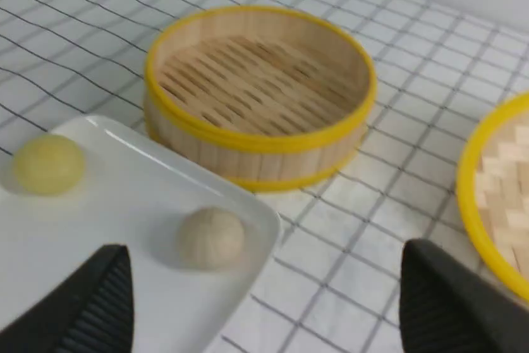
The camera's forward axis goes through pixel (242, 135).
Q1. What translation vector, in centimetres, points from the camera to the yellow bun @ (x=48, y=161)? Axes: x right, y down, z forward.
A1. -15.8, 2.1, 46.7

